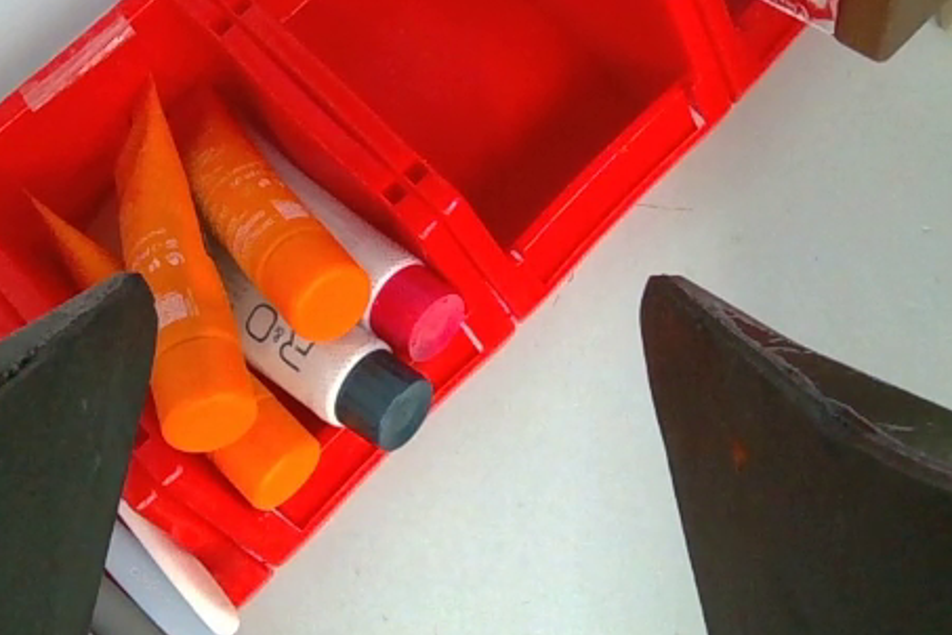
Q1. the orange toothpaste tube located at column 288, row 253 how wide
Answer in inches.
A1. 1.1

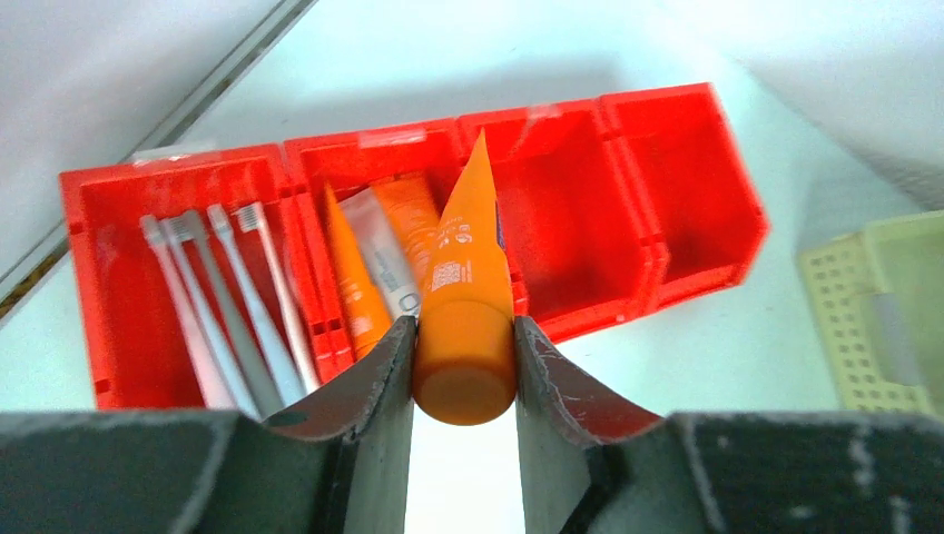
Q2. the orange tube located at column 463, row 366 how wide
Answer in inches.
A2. 1.0

